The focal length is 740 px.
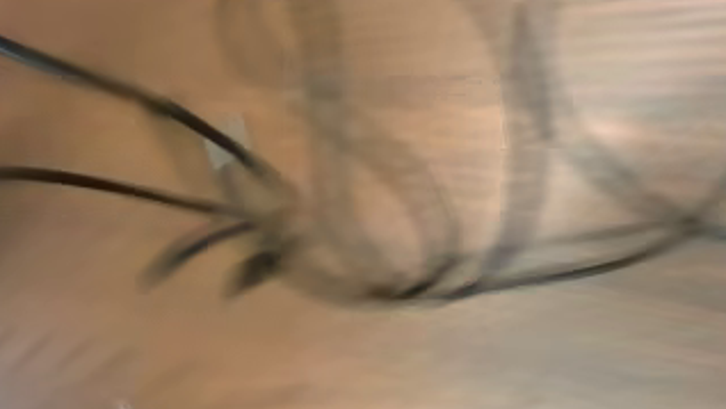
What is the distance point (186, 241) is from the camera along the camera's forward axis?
450 millimetres

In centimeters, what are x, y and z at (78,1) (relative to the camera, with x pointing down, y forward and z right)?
(-12.5, 46.4, -17.3)

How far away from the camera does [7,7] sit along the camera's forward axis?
0.48m

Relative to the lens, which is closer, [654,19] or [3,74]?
[654,19]

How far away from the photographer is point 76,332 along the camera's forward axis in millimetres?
489

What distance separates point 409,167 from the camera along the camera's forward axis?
1.283 ft

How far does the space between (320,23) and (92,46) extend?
0.15 m

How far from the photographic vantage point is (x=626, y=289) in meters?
0.35

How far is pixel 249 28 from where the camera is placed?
0.42 metres

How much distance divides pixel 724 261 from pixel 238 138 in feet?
0.87

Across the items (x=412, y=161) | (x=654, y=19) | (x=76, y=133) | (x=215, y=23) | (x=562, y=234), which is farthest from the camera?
(x=76, y=133)

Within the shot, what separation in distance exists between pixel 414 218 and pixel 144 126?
0.581ft

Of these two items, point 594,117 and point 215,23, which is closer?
point 594,117

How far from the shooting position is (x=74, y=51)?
0.47 metres

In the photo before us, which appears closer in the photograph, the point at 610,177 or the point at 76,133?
the point at 610,177

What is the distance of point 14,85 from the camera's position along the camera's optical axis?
0.49 meters

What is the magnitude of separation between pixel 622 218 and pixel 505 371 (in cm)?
10.0

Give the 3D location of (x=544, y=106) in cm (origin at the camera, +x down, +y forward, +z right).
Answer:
(-4.9, 36.1, 9.0)

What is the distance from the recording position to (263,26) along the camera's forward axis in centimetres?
41.7

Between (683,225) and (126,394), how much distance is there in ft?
1.14

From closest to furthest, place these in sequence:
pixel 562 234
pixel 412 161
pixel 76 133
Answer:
pixel 562 234
pixel 412 161
pixel 76 133

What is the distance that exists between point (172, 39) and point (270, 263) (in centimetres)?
14.3

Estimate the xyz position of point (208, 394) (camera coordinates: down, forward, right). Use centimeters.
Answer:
(11.3, 45.4, -9.1)
